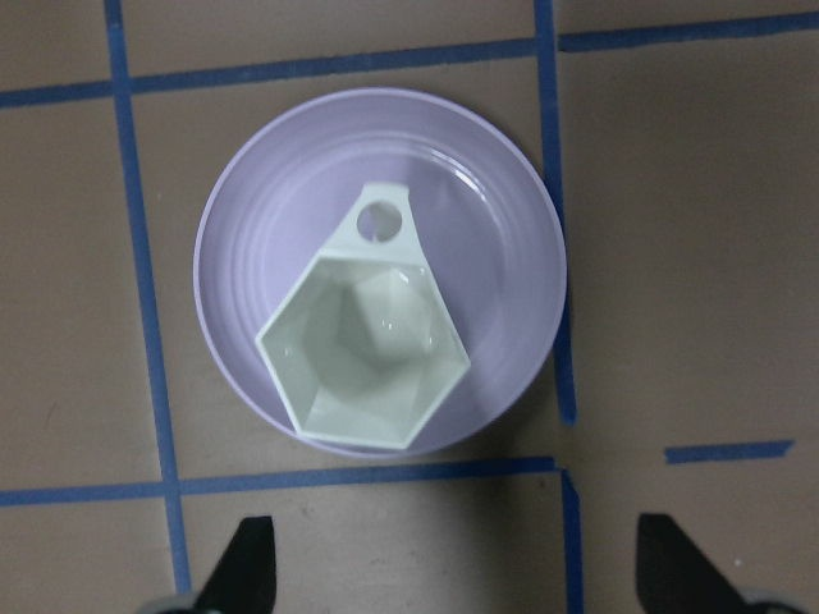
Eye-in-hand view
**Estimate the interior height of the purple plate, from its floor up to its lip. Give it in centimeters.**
1.7 centimetres.

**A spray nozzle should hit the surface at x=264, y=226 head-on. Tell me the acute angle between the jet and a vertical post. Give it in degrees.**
15 deg.

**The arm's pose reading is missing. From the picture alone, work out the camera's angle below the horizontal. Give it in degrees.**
82 deg.

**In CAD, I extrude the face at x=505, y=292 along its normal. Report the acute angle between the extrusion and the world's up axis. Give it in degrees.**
17 deg.

